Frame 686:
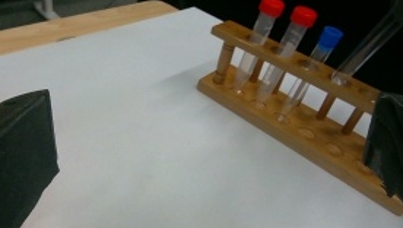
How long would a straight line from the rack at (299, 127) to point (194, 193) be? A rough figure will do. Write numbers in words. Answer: six inches
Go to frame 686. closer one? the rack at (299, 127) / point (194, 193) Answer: point (194, 193)
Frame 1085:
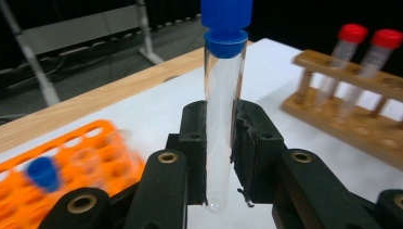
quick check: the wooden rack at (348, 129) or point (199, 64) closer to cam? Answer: the wooden rack at (348, 129)
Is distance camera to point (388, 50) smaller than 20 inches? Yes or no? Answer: yes
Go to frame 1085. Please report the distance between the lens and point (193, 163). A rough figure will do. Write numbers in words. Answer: three inches
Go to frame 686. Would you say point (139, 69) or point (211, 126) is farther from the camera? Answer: point (139, 69)
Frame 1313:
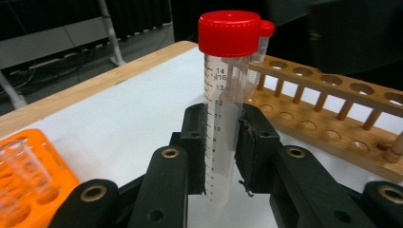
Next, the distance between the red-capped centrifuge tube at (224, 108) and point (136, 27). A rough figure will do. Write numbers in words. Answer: ninety-five inches
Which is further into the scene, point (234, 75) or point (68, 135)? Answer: point (68, 135)
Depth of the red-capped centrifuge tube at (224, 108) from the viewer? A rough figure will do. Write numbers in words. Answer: three inches
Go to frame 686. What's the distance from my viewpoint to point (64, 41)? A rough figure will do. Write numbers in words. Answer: sixteen inches
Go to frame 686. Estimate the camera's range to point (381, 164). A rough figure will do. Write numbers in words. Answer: three inches
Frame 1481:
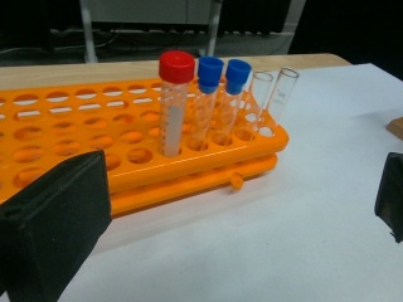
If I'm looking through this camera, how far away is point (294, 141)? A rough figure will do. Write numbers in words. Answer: thirteen inches
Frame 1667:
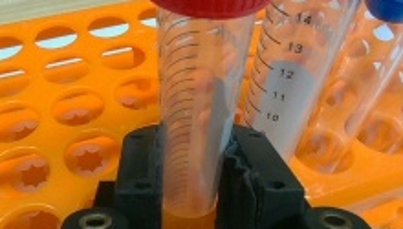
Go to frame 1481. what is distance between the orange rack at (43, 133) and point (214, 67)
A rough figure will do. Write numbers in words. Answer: five inches
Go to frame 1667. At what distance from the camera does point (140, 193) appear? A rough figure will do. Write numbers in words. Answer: three inches
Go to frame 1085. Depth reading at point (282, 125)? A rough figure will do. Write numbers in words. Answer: thirteen inches
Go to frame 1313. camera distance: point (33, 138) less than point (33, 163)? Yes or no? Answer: no
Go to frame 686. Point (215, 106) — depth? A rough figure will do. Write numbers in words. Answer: fifteen inches
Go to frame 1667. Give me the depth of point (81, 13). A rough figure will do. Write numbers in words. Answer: seven inches
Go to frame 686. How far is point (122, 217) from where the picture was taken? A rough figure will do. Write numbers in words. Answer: ten inches
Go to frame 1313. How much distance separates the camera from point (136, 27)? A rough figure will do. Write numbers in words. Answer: eighty-six inches
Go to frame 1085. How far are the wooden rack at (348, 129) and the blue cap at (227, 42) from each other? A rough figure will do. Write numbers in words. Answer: twelve inches
